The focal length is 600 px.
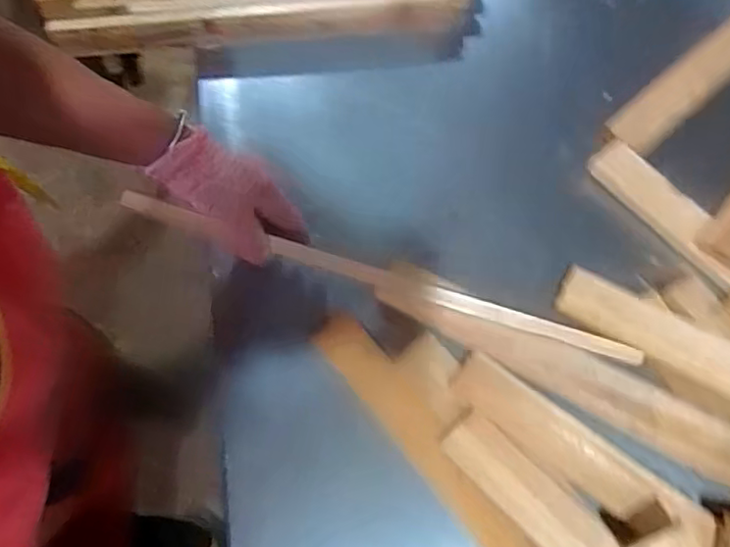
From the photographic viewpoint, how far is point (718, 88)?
0.694m

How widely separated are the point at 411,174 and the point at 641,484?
1.301 ft

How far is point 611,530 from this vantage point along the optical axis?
508mm

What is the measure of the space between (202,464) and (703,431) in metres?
1.077

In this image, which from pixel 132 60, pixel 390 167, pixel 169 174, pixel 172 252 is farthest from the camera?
pixel 172 252

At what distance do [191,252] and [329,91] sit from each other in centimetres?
89.5

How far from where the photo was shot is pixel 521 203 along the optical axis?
0.676 meters

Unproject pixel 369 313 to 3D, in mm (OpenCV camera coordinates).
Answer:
(5, 41, 619)

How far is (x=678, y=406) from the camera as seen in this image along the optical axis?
53.9 cm

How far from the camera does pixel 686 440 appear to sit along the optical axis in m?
0.535

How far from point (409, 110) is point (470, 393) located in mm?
351

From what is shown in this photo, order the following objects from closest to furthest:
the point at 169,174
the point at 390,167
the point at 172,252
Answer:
the point at 169,174
the point at 390,167
the point at 172,252

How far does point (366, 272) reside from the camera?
56.2cm

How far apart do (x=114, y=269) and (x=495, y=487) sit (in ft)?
4.315

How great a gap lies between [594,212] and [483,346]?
20.4cm

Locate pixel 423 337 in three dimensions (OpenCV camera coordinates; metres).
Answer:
(0.058, 0.064, 0.601)

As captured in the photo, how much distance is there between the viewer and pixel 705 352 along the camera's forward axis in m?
0.536

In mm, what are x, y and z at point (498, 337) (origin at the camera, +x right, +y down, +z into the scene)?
(130, 62, 583)

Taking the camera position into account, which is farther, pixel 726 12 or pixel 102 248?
pixel 102 248

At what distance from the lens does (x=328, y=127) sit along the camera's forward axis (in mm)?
737

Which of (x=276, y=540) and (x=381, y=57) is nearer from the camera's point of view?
(x=276, y=540)

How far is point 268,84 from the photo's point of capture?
2.478 feet

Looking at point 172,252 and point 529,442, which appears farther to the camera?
point 172,252
